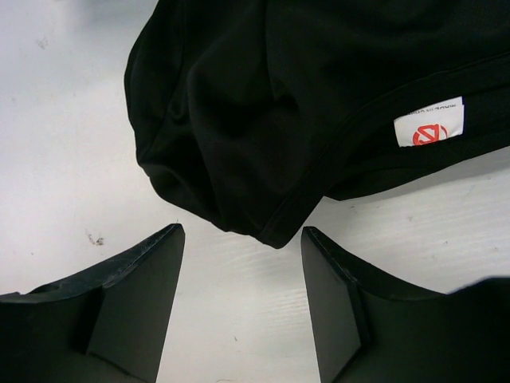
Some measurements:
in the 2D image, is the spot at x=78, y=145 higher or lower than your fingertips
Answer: In the 2D image, the spot at x=78, y=145 appears higher than the fingertips.
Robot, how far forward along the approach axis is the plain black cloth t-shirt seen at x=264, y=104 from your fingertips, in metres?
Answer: Something like 0.057 metres.
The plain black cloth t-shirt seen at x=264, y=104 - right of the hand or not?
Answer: Yep
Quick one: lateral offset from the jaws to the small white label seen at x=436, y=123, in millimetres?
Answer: Roughly 95 millimetres to the right.
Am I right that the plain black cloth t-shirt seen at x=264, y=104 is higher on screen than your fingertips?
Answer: Yep.
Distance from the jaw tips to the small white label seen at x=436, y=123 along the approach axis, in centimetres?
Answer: About 4.2 centimetres.
